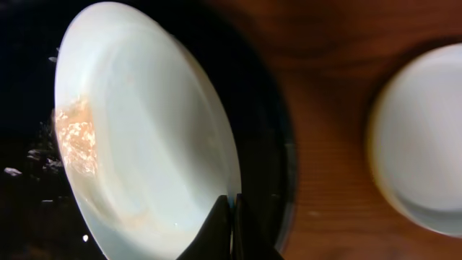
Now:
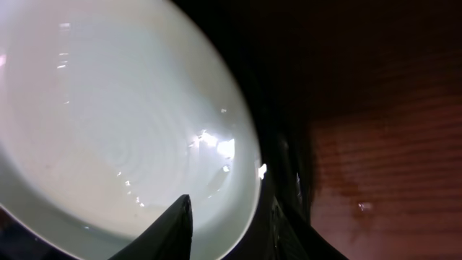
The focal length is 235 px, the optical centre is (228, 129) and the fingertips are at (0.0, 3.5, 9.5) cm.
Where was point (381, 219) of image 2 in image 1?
[322, 222]
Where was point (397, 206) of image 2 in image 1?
[332, 214]
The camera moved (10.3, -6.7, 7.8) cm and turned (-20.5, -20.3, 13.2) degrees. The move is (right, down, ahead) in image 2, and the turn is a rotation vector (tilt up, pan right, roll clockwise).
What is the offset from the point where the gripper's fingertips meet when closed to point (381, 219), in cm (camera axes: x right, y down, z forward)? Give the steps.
In image 1: (322, 222)
Lens distortion: small
Corrected for the turn = (322, 222) rotated by (20.5, 20.3, -13.2) degrees = (443, 106)
Shift in y = 106 - 219 = -113 px
Pixels from centre = 106 - 129 = -23 px
Depth = (focal length · move down - pixels from centre · move ahead) / shift = (235 · (-6.7) - (-23) · 7.8) / (-113) = (-1574.5 - (-179.4)) / (-113) = -1395.1 / (-113) = 12.3 cm
Right of the camera = (x - centre x) · depth / focal length = (381 - 228) · 12.3 / 235 = 8.0 cm
Down from the camera = (y - centre y) · depth / focal length = (219 - 129) · 12.3 / 235 = 4.7 cm
From the fingertips = (right, down, depth) - fingertips = (8.0, 4.7, 12.3) - (0.0, 3.5, 9.5) = (8.0, 1.2, 2.8) cm
If I closed now, would that point be between the fingertips? no
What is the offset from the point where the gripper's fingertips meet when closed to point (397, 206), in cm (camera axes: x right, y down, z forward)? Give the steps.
In image 1: (332, 214)
Lens distortion: small
Corrected for the turn = (332, 214) rotated by (20.5, 20.3, -13.2) degrees = (458, 95)
Shift in y = 95 - 206 = -111 px
Pixels from centre = 95 - 129 = -34 px
Depth = (focal length · move down - pixels from centre · move ahead) / shift = (235 · (-6.7) - (-34) · 7.8) / (-111) = (-1574.5 - (-265.2)) / (-111) = -1309.3 / (-111) = 11.8 cm
Right of the camera = (x - centre x) · depth / focal length = (397 - 228) · 11.8 / 235 = 8.5 cm
Down from the camera = (y - centre y) · depth / focal length = (206 - 129) · 11.8 / 235 = 3.9 cm
From the fingertips = (right, down, depth) - fingertips = (8.5, 3.9, 11.8) - (0.0, 3.5, 9.5) = (8.5, 0.4, 2.3) cm
If I closed now, would that point be between the fingertips? no
